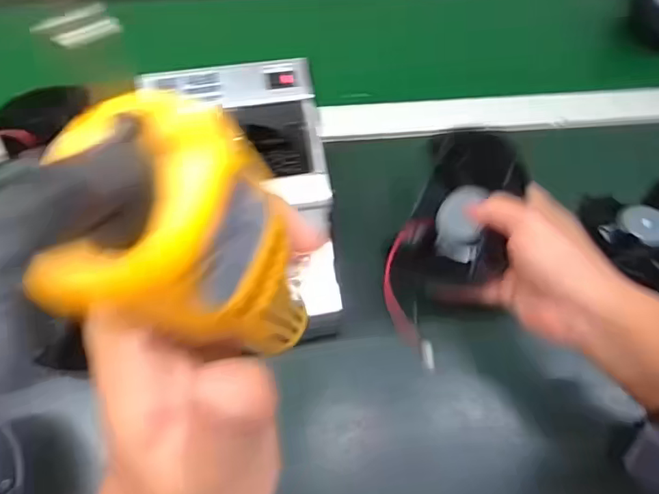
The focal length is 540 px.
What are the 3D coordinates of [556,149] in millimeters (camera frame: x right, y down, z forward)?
(306, -132, 698)

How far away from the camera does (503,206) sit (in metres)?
0.378

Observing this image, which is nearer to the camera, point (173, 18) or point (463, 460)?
point (463, 460)

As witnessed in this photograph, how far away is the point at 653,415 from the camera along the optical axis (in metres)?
0.340

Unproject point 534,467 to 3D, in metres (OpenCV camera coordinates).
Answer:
(0.177, 0.184, 0.485)

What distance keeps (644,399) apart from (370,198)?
11.51 inches

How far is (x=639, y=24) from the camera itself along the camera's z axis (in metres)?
0.618

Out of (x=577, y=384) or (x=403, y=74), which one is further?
(x=403, y=74)

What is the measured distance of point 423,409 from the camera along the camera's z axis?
54.2 cm

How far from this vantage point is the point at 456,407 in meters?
0.527

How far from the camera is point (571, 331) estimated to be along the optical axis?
1.173ft

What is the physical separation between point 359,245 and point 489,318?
14.6 cm

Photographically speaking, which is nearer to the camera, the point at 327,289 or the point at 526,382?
the point at 327,289

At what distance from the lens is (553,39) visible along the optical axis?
0.767 metres

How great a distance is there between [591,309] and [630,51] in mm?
477

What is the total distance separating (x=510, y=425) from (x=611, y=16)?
0.524m

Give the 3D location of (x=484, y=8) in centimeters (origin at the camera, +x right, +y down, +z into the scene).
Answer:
(25.9, -40.0, 84.2)

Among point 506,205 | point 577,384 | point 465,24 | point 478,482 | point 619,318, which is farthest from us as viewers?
point 465,24

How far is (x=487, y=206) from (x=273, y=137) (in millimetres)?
175

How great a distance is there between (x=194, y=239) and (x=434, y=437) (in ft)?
1.611

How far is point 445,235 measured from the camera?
422 mm

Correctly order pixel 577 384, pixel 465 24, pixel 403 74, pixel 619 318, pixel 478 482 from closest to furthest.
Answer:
pixel 619 318
pixel 577 384
pixel 478 482
pixel 465 24
pixel 403 74

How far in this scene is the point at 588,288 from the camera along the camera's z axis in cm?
33.8
